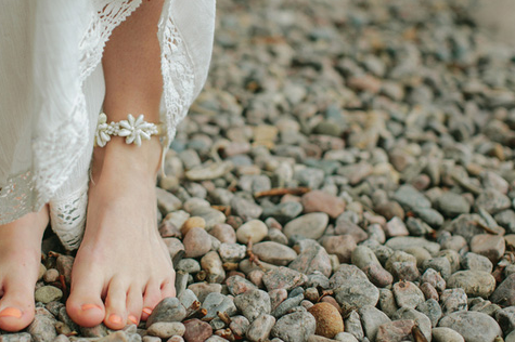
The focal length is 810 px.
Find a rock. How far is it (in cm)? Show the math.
Position in the image: (473, 327)
Endpoints: (442, 317), (500, 336)
Size in pixels = √((500 - 442)² + (336 - 317)²) = 61 px
Actual size ≈ 5.1 cm
Distance from the camera = focal length × actual size / size in pixels = 810 × 5.1 / 61 = 67.7 cm
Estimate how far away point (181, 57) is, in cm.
75.6
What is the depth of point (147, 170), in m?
0.799
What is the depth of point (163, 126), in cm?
79.4
